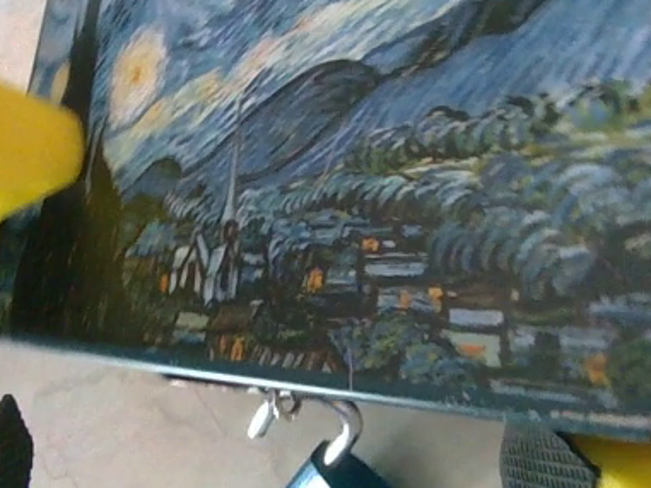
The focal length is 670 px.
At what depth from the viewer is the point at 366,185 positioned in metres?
0.090

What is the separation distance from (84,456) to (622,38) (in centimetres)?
24.6

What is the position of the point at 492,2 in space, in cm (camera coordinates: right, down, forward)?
(2.0, -3.0, 8.3)

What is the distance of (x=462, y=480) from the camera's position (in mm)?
155

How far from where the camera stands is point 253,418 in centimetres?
20.1

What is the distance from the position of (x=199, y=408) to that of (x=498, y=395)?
160mm

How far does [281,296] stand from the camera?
0.096 metres

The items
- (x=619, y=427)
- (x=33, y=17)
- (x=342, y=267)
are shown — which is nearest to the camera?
(x=619, y=427)

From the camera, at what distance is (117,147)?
13.7 cm

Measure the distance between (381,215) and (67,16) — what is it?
0.415ft

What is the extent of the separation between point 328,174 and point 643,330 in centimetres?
4.4

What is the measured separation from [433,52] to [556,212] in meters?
0.028

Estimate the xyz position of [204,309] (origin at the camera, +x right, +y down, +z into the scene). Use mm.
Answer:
(-19, 10, 107)

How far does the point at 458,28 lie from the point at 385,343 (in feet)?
0.133

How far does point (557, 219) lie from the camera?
0.239 ft

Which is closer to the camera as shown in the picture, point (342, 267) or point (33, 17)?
point (342, 267)

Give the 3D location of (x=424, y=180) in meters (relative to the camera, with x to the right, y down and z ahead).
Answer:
(0.012, -0.008, 0.084)

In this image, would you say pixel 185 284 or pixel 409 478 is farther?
pixel 409 478

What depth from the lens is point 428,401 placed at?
78 millimetres

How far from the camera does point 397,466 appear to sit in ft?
0.546

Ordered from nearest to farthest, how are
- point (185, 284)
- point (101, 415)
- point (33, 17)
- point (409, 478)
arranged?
point (185, 284) → point (409, 478) → point (101, 415) → point (33, 17)

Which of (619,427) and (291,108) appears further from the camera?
(291,108)

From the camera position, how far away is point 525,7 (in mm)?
80
